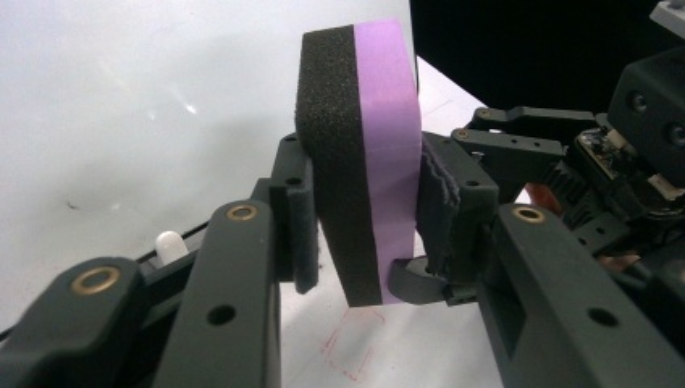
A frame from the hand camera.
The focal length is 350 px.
[request] Given pixel 440,220 and pixel 571,73, return the one closer to the camera.
A) pixel 440,220 B) pixel 571,73
[reply] A
[request] Give me the depth of pixel 172,193.
A) 638 mm B) 327 mm C) 167 mm D) 86 mm
[reply] C
[request] Pixel 559,196 is how far from the camera?
A) 46 mm B) 86 mm C) 304 mm D) 162 mm
[reply] D
[request] What's the length of the vector from pixel 404,183 to pixel 172,285?
A) 30 mm B) 64 mm C) 138 mm
[reply] B
[request] Relative to pixel 404,183, how far back does pixel 128,241 sit?
A) 299 mm B) 53 mm C) 168 mm D) 94 mm
[reply] B
[request] How far away does pixel 172,285 sit from the point where this was shot?
A) 15 mm B) 33 mm C) 72 mm
[reply] C
